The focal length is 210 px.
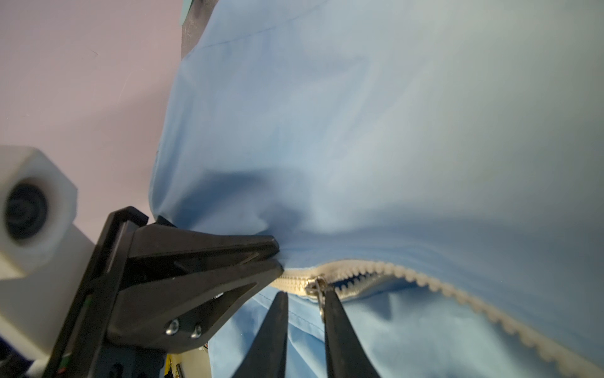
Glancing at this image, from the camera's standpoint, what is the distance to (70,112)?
0.40 m

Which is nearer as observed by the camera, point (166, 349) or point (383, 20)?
point (383, 20)

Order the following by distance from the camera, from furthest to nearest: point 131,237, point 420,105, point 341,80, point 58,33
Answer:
point 58,33
point 131,237
point 341,80
point 420,105

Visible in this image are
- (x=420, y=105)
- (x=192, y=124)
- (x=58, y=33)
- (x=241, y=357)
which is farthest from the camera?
(x=58, y=33)

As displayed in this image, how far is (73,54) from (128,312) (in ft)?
1.65

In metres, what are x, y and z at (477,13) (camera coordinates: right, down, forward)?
(0.054, -0.050, 0.067)

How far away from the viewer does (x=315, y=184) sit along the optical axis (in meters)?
0.12

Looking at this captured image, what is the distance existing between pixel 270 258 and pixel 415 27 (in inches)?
4.87

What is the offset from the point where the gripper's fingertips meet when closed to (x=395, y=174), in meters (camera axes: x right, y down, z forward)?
(0.040, -0.054, -0.002)

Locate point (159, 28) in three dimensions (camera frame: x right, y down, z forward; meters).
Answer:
(-0.294, -0.289, 0.426)

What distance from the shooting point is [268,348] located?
6.6 centimetres

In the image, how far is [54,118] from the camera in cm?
39.0

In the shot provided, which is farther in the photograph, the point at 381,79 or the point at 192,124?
the point at 192,124

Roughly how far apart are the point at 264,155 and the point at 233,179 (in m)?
0.03

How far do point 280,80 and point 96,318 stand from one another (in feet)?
0.47

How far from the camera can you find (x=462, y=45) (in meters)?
0.07

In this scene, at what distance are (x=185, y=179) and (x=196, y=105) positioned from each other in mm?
53

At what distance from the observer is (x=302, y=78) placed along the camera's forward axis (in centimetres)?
11.5

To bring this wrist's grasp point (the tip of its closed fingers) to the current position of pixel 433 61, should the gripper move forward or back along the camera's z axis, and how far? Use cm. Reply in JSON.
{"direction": "back", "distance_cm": 1.8}

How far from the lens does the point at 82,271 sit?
118 mm

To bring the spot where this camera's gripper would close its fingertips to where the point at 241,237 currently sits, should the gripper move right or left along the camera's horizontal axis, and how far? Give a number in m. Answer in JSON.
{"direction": "left", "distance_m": 0.038}

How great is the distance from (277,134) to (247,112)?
27 mm

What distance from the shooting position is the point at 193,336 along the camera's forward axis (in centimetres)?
12.6

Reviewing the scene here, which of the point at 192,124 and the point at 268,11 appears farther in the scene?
the point at 192,124

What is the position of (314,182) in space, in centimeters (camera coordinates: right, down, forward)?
(0.5, 0.0, 12.5)

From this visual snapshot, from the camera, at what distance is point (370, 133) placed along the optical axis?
0.318 feet

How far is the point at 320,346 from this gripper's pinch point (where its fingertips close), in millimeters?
77
